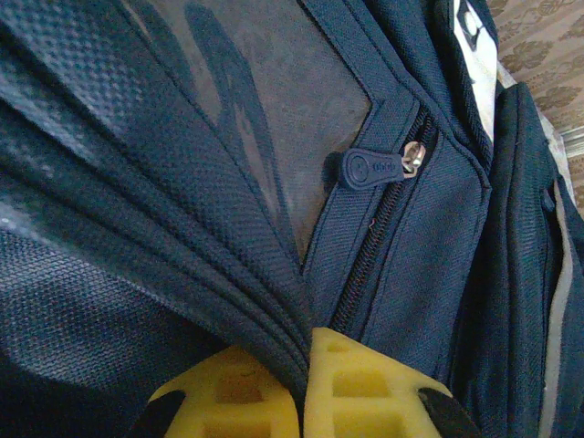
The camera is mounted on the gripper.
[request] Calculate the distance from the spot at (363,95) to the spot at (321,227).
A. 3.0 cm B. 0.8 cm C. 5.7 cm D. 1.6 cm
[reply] C
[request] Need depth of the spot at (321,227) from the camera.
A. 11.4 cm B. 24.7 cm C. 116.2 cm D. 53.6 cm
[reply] A
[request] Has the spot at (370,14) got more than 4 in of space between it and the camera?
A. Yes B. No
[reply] A
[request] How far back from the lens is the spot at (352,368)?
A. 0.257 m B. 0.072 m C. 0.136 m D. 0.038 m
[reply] B
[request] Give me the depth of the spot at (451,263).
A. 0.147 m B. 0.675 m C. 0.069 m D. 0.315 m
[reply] A
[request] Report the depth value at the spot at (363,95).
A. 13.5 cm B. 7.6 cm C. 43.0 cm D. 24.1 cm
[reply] A
